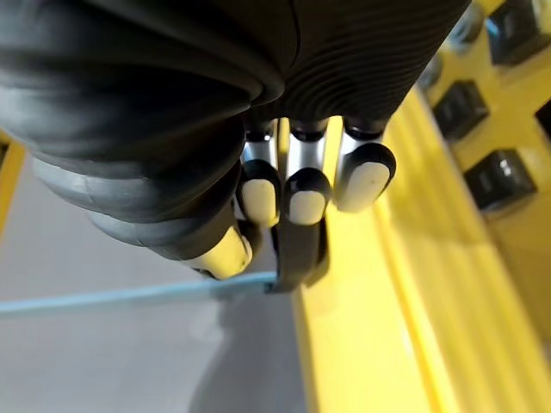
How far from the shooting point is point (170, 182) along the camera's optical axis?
0.059 metres

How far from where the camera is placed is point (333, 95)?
0.257ft

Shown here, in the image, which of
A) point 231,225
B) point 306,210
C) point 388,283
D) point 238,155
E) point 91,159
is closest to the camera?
point 91,159

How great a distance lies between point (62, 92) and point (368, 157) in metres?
0.089

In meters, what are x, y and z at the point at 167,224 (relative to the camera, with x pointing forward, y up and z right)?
(0.072, -0.003, -0.028)

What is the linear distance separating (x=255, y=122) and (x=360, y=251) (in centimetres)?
13.3

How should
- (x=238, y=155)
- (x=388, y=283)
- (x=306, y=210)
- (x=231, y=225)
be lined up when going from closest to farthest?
(x=238, y=155) < (x=231, y=225) < (x=306, y=210) < (x=388, y=283)

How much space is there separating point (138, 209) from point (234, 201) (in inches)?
1.75

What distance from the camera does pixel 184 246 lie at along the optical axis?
8.0cm

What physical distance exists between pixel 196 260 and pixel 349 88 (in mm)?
74

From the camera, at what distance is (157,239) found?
2.92 inches

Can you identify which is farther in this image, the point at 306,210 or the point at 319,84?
the point at 306,210

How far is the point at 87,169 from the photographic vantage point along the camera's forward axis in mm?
54

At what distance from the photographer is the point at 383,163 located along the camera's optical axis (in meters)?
0.097

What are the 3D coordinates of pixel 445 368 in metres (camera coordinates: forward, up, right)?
(0.128, -0.076, 0.087)

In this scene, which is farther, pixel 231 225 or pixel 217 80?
pixel 231 225

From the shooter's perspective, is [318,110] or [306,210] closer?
[318,110]

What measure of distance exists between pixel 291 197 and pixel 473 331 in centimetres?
10.4

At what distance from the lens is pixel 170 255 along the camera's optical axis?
0.086m

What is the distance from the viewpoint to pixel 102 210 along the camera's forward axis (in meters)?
0.063

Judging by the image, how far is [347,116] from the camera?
0.089m

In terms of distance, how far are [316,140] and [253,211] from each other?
3.9cm

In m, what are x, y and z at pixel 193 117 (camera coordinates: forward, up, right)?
(0.052, 0.020, -0.015)
